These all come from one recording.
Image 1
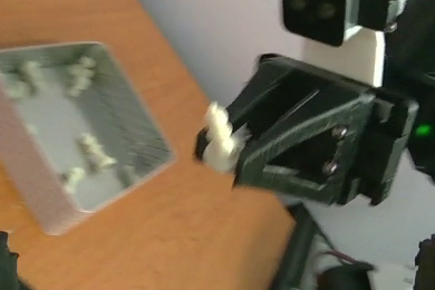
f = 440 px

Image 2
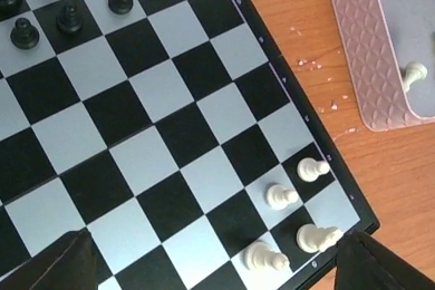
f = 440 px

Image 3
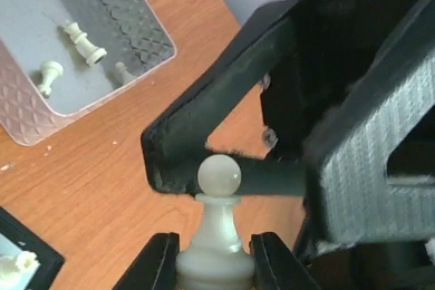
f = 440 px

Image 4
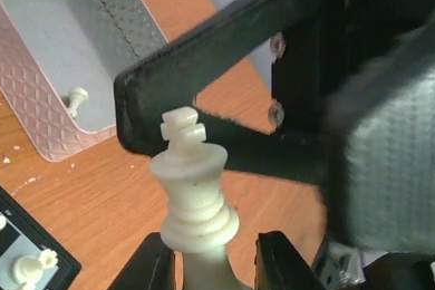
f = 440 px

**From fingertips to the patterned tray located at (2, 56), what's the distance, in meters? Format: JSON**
{"answer_m": 0.283}

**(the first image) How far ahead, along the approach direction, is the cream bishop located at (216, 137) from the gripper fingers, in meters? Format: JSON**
{"answer_m": 0.097}

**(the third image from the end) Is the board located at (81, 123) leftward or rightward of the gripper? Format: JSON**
{"answer": "left"}

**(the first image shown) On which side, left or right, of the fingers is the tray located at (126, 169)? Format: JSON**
{"answer": "left"}

